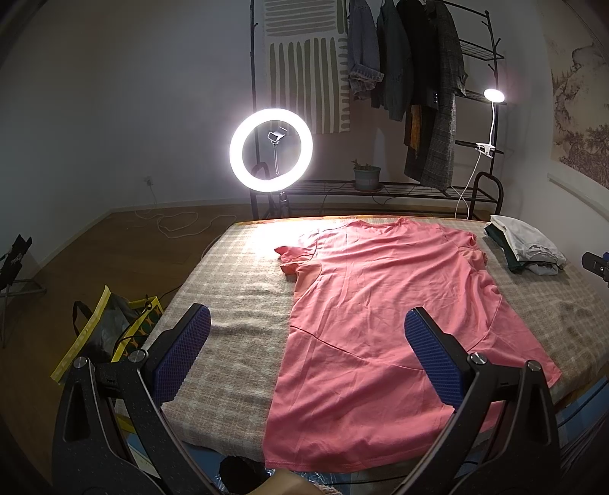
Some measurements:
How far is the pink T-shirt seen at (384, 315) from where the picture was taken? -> approx. 369 millimeters
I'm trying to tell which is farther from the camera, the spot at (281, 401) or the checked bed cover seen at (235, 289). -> the checked bed cover seen at (235, 289)
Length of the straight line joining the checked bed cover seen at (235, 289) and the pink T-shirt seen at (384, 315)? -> approx. 300 millimeters
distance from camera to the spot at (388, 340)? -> approx. 323 millimeters
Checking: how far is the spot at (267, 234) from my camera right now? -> approx. 678 millimeters
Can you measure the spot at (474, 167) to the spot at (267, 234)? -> approx. 1669 millimeters
